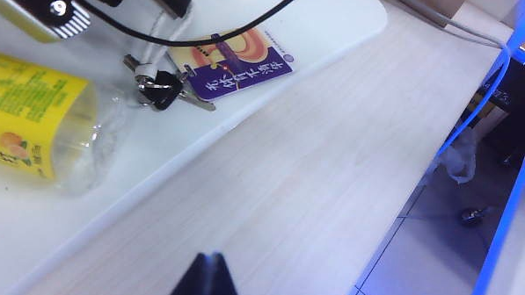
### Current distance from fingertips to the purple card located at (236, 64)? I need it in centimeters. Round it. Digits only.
27

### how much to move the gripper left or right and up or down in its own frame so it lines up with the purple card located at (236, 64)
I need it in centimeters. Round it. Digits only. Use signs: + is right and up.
-1, -6

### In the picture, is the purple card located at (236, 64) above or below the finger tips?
above

